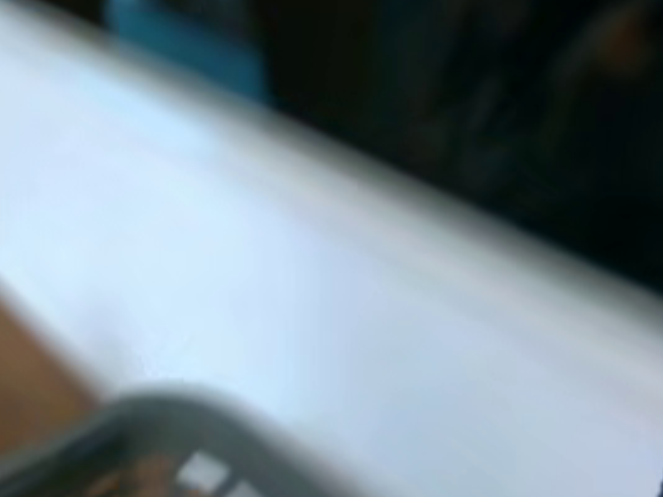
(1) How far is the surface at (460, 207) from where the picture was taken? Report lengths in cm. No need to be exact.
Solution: 57
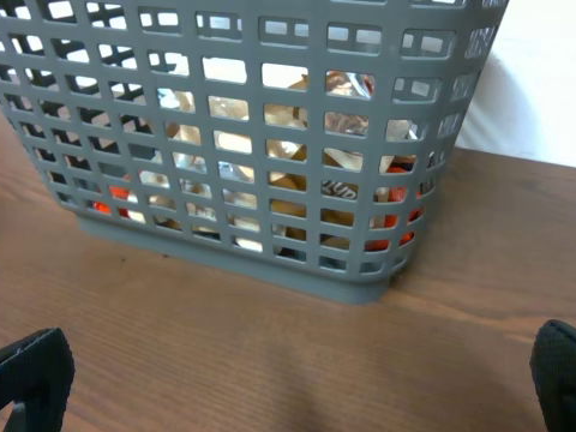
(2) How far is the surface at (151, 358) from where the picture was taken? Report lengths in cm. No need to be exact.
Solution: 28
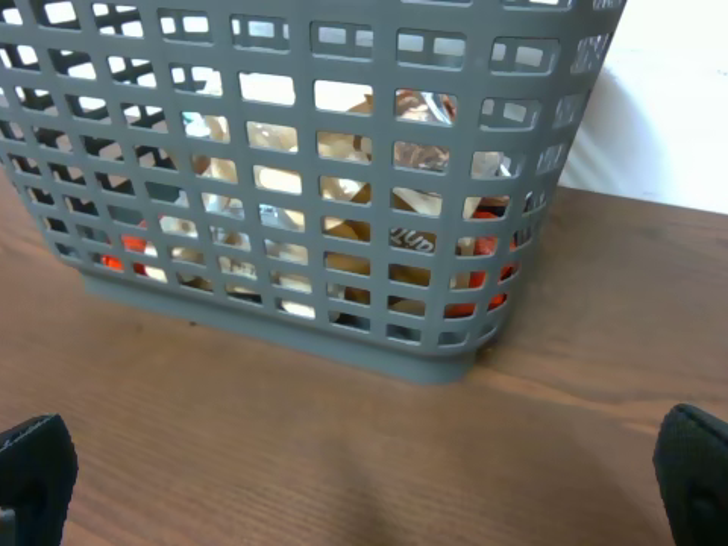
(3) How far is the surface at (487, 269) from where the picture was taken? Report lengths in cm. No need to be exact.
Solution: 25
